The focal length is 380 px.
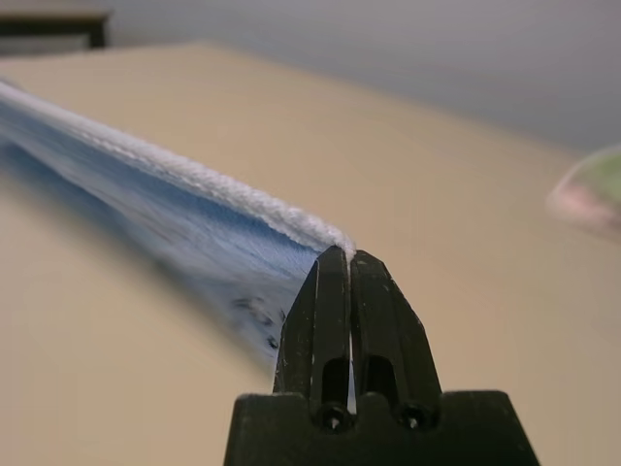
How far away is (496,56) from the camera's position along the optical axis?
0.982m

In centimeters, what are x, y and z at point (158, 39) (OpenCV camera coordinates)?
(-58.8, -77.2, 153.6)

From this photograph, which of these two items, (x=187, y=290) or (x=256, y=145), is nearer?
(x=187, y=290)

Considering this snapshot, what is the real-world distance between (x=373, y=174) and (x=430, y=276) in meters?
0.213

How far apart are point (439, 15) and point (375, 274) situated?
112.0 cm

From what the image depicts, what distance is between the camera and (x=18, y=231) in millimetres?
306

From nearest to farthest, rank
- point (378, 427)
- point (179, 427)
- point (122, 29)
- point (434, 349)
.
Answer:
point (378, 427)
point (179, 427)
point (434, 349)
point (122, 29)

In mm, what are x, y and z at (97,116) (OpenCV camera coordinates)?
(-289, -161, 533)

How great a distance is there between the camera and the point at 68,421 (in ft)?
0.640

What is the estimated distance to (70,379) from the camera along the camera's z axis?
0.701 ft

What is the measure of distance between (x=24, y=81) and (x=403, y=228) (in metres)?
0.615

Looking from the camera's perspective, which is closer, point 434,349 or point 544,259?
point 434,349

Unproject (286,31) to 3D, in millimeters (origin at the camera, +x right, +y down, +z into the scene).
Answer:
(-59, -652, 1249)

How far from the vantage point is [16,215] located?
323 millimetres

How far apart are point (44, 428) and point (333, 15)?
123.8 centimetres

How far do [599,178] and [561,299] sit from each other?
28.5 cm

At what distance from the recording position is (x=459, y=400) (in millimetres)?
66

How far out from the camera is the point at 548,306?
0.352 meters

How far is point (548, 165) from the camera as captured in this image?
714mm

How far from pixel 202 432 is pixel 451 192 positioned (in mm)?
444

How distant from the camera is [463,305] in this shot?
0.331 m

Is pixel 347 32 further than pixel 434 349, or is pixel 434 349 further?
pixel 347 32

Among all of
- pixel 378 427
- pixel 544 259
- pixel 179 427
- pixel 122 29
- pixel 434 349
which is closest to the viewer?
pixel 378 427
